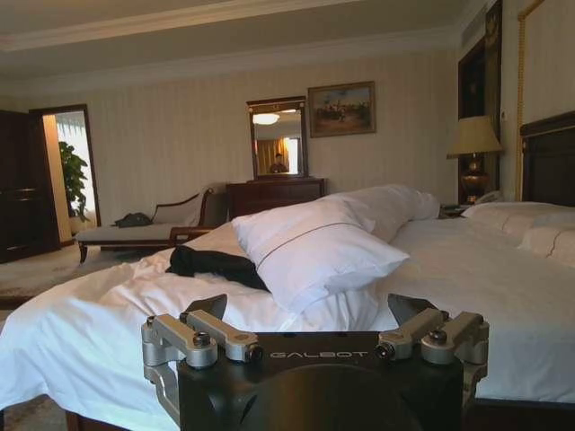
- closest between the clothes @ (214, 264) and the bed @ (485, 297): bed
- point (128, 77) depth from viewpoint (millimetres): 4468
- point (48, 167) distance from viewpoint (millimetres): 4823
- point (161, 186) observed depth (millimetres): 4585
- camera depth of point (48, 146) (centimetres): 486.0
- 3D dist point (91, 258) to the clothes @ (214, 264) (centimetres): 389.8
